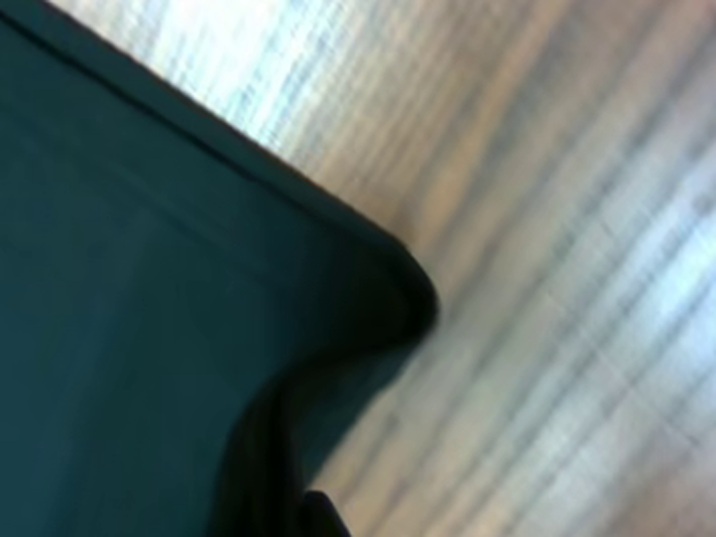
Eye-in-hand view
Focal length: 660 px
Give the depth of the point at (600, 459) relative to the camera. I need it in meters. Answer: 0.160
Could you tell me how far apart the point at (485, 293) and the point at (47, 354) really are (meters)? Answer: 0.106
What's the z-distance of the point at (390, 317) from the camera (meters)? Answer: 0.149
Give an estimate of the distance between the point at (600, 459) and the point at (325, 170). I need it in meters. Answer: 0.094
Depth reading at the point at (81, 503) (meters)? Answer: 0.170
Find the distance between the point at (390, 317) and the point at (81, 503). I need it in meters. Answer: 0.101
